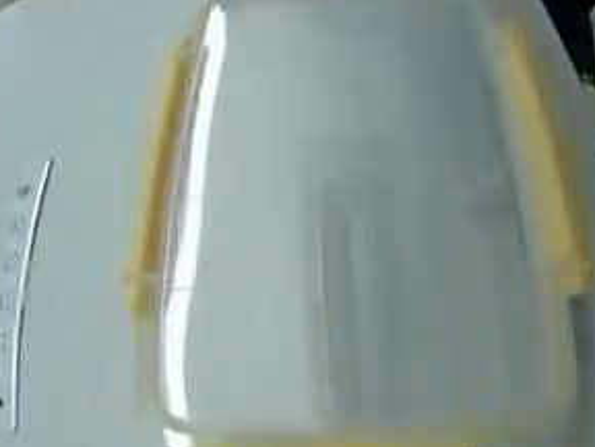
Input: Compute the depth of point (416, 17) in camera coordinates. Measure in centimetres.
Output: 17.8
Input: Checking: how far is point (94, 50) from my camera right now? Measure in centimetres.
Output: 50.2
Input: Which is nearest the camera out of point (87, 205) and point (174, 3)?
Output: point (87, 205)
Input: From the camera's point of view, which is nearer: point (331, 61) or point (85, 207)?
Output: point (331, 61)
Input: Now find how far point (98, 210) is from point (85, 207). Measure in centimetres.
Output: 1.8
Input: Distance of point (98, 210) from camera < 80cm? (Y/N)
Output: Y
